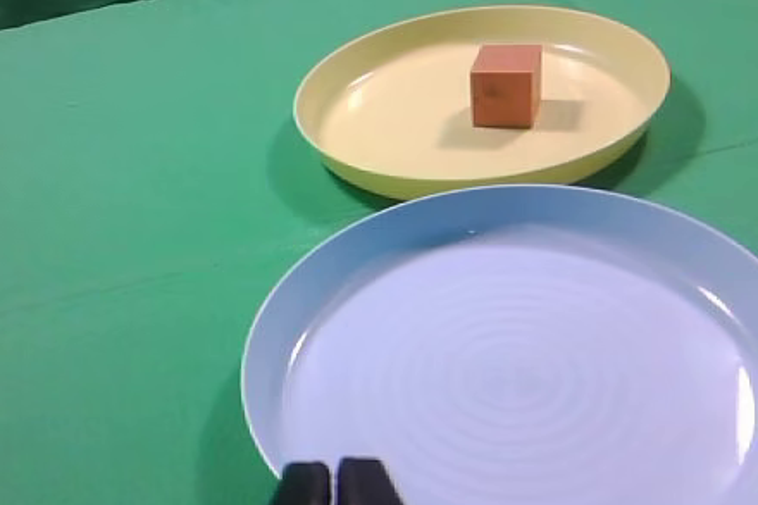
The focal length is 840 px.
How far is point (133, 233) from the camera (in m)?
0.44
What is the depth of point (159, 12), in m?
0.67
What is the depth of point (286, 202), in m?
0.44
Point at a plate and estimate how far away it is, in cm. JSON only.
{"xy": [374, 114], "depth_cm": 49.3}
